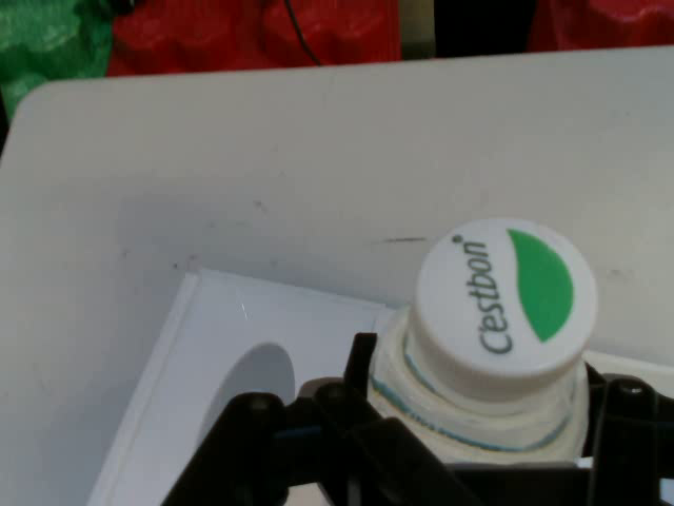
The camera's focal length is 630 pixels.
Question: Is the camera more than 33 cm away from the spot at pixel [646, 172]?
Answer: Yes

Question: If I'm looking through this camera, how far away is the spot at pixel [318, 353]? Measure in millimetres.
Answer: 300 mm

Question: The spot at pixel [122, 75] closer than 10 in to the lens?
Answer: No

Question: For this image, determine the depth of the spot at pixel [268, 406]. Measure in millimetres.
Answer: 133 mm

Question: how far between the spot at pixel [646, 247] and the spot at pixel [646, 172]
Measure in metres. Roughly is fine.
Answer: 0.06 m

